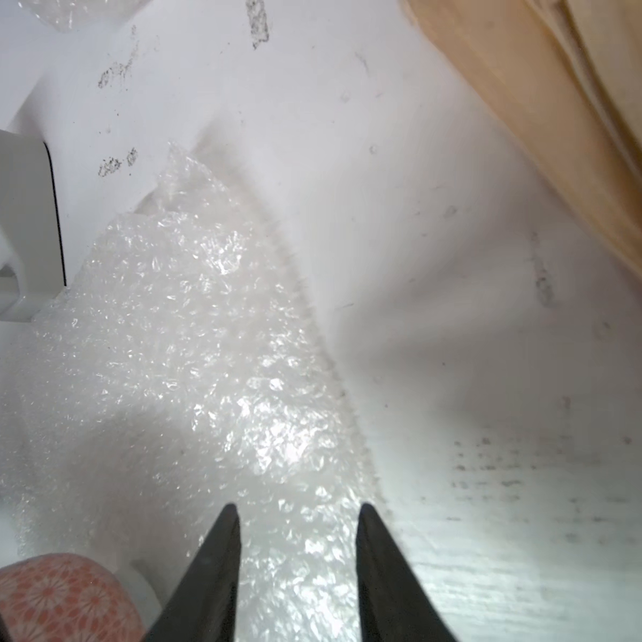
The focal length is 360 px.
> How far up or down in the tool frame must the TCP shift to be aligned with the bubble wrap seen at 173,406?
3.3 cm down.
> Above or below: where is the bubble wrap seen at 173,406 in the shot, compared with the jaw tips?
Above.
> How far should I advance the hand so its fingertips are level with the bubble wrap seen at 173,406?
About 8.4 cm.
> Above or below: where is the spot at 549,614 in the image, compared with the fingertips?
Below.
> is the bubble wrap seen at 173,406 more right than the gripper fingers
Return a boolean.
False
